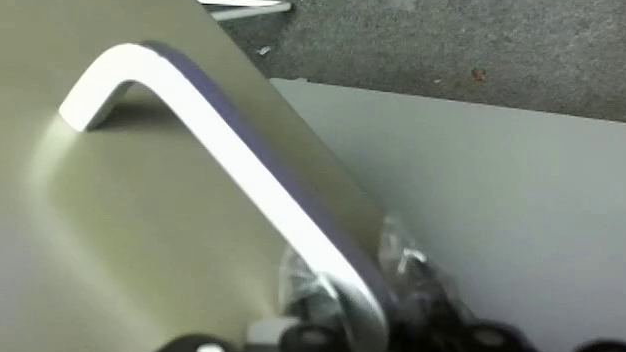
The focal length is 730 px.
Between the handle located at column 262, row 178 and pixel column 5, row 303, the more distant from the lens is the handle located at column 262, row 178.
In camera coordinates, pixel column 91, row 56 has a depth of 8 inches.
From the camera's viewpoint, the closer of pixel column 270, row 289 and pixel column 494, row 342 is pixel column 494, row 342.
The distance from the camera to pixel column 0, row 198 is 6 inches.
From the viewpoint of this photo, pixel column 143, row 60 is 7 inches away.
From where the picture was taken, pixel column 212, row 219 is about 7 inches away.
